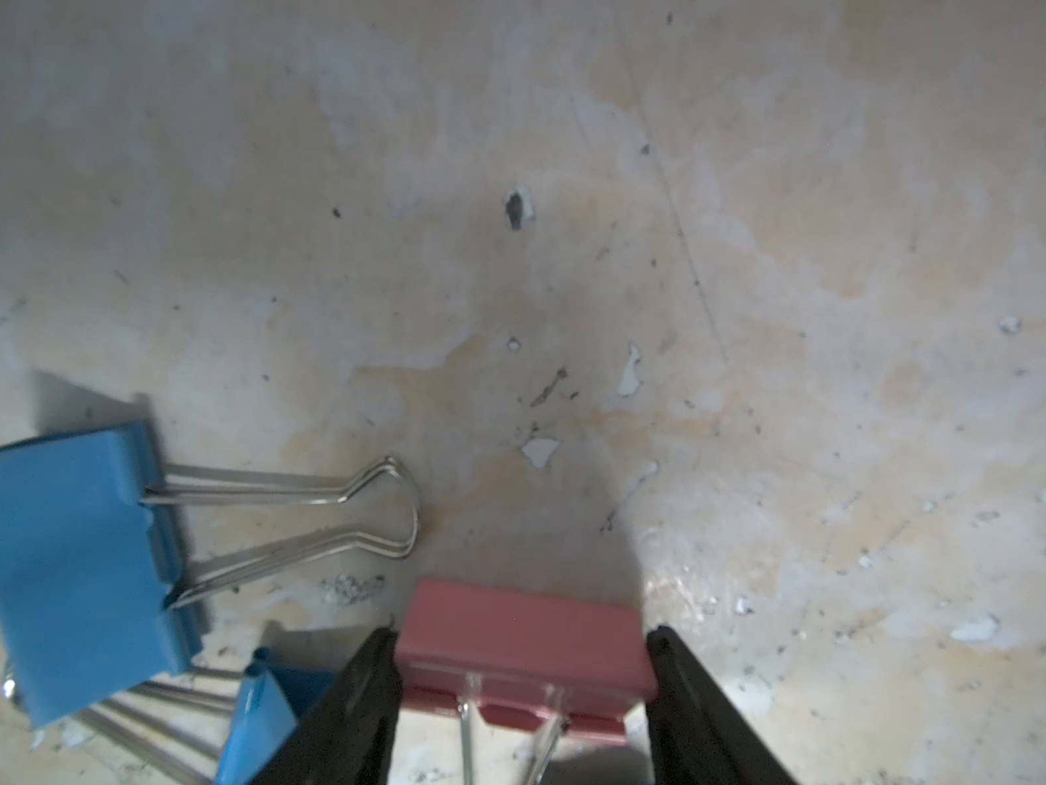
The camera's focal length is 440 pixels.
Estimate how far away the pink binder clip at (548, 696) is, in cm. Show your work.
Physical span ~ 4.4 cm
Edge pixels: (401, 675), (630, 709)
Span in pixels = sqrt((630 - 401)**2 + (709 - 675)**2) = 232 px
Depth = focal length * physical span / span in pixels = 440 * 4.4 / 232 = 8.3 cm
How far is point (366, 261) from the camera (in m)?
0.090
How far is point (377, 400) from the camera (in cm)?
9.5
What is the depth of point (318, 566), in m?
0.101
